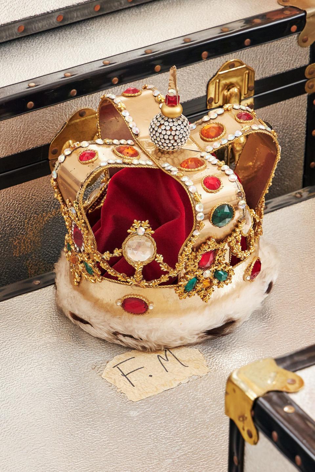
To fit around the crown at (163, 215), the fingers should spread 23.5 centimetres.
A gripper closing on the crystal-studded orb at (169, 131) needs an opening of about 4.0 centimetres.
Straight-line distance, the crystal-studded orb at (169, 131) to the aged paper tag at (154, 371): 25.2 centimetres.
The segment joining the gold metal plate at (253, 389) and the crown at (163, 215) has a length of 29.1 centimetres.
